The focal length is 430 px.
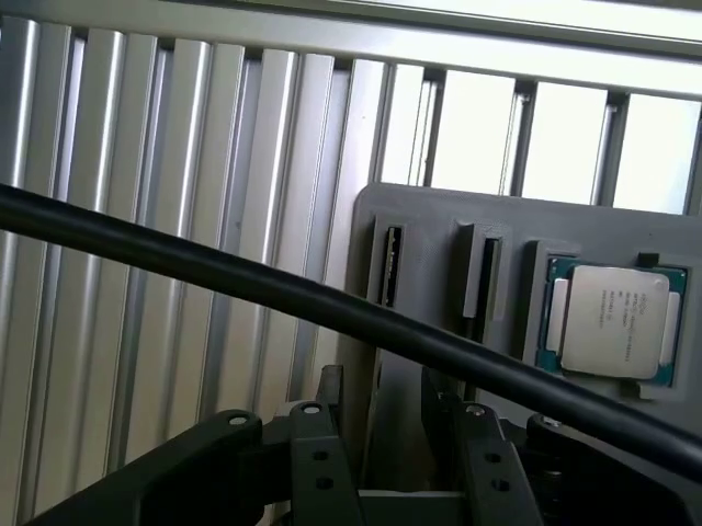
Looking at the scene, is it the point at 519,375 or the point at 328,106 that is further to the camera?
the point at 328,106

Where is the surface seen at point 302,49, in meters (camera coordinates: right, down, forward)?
(-0.021, -0.097, 0.190)

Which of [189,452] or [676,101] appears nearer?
[189,452]

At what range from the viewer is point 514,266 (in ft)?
0.590

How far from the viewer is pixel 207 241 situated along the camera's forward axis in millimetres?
196

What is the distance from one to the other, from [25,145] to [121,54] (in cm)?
6.1

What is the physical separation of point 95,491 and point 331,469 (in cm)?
4.1

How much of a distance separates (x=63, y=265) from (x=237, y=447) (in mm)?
158

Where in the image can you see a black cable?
(219, 274)

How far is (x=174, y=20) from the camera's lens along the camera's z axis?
0.192m

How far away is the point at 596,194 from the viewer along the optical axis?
0.613 ft

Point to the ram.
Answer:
[387,265]

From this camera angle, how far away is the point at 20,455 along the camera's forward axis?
201 millimetres

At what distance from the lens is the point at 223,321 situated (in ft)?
0.650

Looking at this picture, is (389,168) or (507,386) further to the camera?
(389,168)

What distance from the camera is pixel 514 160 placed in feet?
0.620

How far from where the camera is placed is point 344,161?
0.191 m

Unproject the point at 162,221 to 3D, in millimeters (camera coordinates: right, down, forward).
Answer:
(-85, -21, 196)
